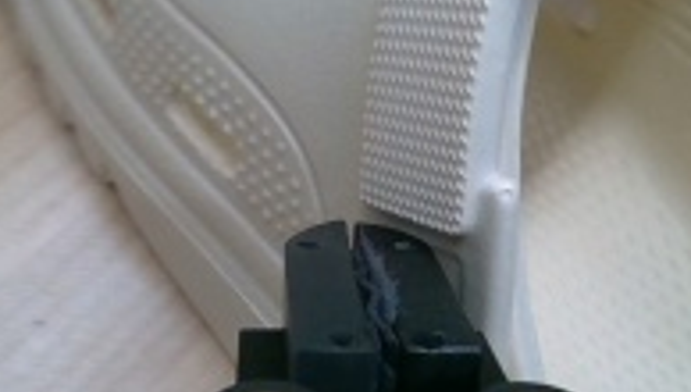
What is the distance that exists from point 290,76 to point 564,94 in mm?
87

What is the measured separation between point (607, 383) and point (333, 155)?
0.09 metres

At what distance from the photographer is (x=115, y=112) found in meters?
0.15

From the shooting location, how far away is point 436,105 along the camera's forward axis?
0.10 metres

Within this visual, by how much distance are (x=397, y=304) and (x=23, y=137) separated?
4.18 inches

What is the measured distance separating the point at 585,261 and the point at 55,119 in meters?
0.12

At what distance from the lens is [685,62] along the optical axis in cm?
17.6

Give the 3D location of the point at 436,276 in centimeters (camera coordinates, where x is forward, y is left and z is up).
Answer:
(9.5, -1.1, -1.0)

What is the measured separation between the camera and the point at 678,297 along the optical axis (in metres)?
0.18

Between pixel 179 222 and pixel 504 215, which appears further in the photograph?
pixel 179 222

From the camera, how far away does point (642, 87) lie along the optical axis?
0.18 metres

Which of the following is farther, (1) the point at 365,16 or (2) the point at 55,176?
(2) the point at 55,176

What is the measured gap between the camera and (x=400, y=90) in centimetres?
10.2

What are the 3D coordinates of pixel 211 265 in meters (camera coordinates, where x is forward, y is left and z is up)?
(0.137, 0.024, -0.013)

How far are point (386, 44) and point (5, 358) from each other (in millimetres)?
92

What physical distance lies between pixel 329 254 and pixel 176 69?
0.175 ft

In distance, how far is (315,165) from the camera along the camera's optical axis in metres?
0.12

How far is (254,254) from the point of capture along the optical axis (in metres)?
0.13

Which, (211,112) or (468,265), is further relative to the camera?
(211,112)

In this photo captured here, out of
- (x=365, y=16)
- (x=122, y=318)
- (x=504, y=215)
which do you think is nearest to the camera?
(x=504, y=215)

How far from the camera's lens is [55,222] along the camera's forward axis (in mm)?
154

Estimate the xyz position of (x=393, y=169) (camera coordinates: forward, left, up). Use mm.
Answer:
(104, -6, 3)

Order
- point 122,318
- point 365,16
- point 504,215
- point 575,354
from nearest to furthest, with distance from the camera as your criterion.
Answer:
point 504,215
point 365,16
point 122,318
point 575,354
